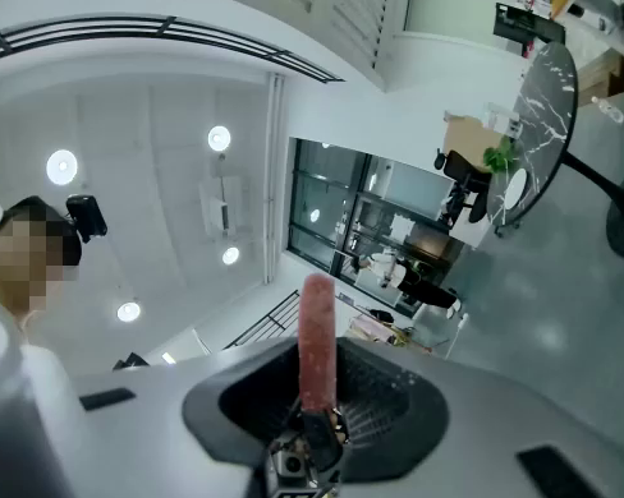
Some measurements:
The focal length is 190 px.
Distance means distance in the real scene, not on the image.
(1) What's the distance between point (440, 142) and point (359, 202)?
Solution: 2.08 meters
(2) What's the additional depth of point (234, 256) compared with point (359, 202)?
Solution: 0.94 meters
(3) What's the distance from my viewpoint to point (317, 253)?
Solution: 5.65 meters
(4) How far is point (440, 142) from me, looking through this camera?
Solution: 2.66 meters
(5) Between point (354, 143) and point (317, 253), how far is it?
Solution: 3.16 meters
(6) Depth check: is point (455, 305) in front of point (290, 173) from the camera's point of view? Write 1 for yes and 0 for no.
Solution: 1
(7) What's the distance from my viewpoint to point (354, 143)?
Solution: 3.56 meters
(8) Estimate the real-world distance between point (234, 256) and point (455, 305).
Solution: 5.16 meters
